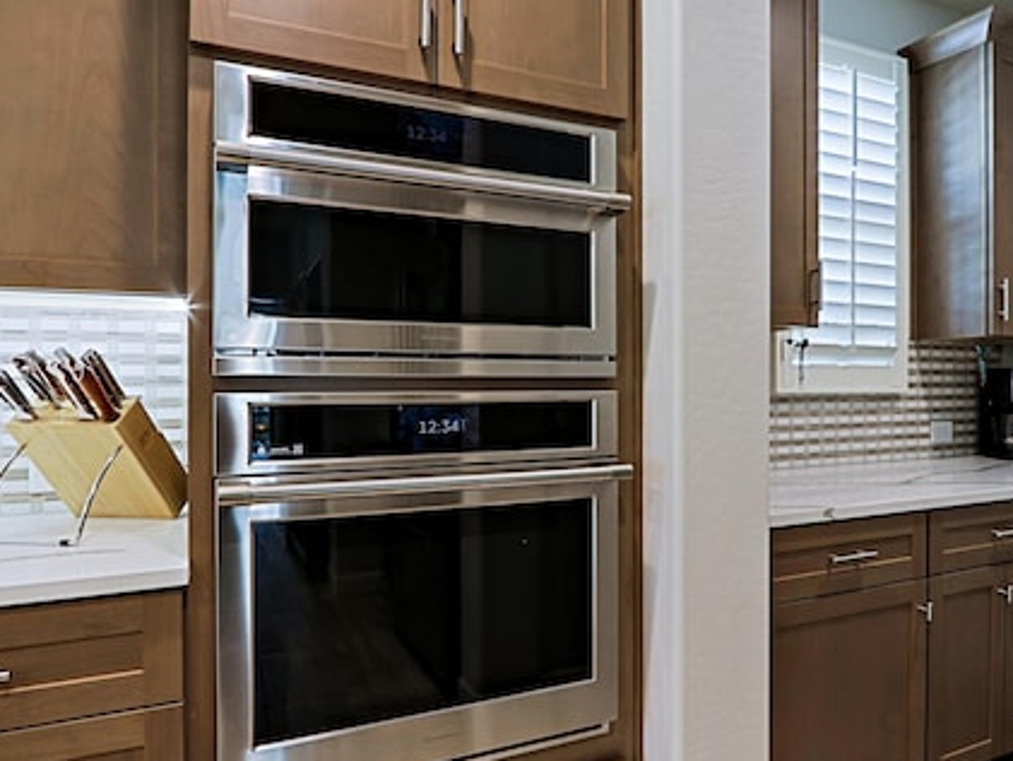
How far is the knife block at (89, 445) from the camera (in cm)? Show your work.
Opposite edges: (8, 423), (180, 514)
Real size parallel to the image plane ~ 40.4 cm
Apparent size = sqrt((180 - 8)**2 + (514 - 423)**2) = 195 px
Focal length ~ 770 px
Distance from the camera = focal length * real size / apparent size = 770 * 40.4 / 195 = 159.5 cm
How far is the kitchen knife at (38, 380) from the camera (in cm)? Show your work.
Opposite edges: (22, 353), (55, 408)
Real size parallel to the image plane ~ 13.1 cm
Apparent size = sqrt((55 - 22)**2 + (408 - 353)**2) = 64 px
Distance from the camera = focal length * real size / apparent size = 770 * 13.1 / 64 = 157.6 cm
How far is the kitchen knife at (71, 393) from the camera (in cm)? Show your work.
Opposite edges: (52, 360), (93, 419)
Real size parallel to the image plane ~ 14.6 cm
Apparent size = sqrt((93 - 52)**2 + (419 - 360)**2) = 72 px
Distance from the camera = focal length * real size / apparent size = 770 * 14.6 / 72 = 156.1 cm
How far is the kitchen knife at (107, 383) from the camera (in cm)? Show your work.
Opposite edges: (85, 350), (124, 402)
Real size parallel to the image plane ~ 13.5 cm
Apparent size = sqrt((124 - 85)**2 + (402 - 350)**2) = 65 px
Distance from the camera = focal length * real size / apparent size = 770 * 13.5 / 65 = 159.9 cm
